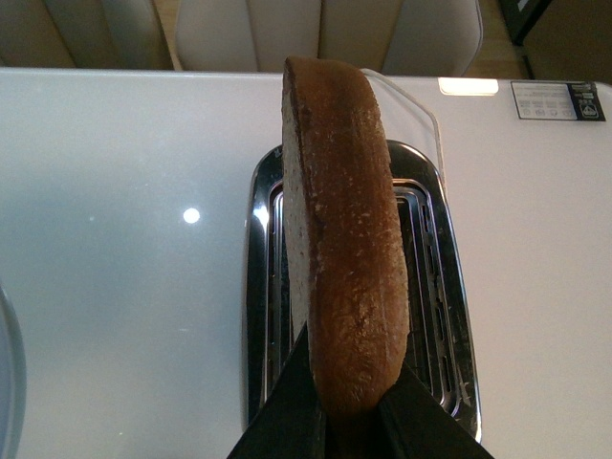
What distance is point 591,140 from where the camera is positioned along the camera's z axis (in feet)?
1.849

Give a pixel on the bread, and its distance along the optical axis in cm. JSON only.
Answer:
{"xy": [339, 249], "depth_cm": 6.8}

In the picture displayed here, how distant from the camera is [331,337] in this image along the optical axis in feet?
0.214

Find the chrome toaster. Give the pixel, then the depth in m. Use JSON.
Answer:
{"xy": [449, 316], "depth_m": 0.263}

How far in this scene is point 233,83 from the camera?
57.5 centimetres

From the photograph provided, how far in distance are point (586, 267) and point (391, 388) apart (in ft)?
1.789

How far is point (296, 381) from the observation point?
0.071m

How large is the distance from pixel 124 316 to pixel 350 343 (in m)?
0.439

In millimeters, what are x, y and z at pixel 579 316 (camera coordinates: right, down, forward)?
(336, 103, 464)

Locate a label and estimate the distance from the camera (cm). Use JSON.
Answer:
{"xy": [557, 100], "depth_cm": 58.5}

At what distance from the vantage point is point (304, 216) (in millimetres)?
74

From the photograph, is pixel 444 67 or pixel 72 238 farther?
pixel 444 67

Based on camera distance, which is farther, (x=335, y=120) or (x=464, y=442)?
(x=335, y=120)

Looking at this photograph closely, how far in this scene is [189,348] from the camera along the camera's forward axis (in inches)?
16.86

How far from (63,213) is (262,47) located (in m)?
0.425

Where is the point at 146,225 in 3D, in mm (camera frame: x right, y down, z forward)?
(-202, -11, 481)

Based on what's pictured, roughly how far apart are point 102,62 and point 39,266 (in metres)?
0.466

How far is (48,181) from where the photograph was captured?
49.8 centimetres

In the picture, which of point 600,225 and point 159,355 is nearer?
point 159,355

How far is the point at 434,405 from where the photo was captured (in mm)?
66
